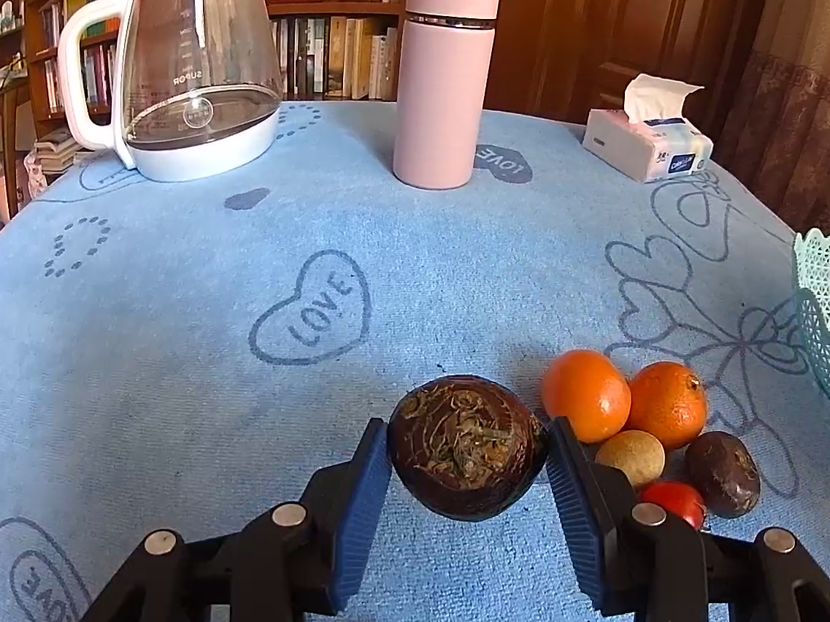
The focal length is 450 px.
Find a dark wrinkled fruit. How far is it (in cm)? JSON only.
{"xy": [466, 446], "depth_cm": 10.6}
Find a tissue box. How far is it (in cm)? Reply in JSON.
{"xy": [649, 150], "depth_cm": 38.6}
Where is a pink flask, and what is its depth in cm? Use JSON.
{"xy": [446, 44], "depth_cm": 25.9}
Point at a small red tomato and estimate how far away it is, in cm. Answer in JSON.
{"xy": [682, 499], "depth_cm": 14.3}
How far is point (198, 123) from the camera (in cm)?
27.4
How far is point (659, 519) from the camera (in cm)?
7.4
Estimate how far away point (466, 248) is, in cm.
27.5
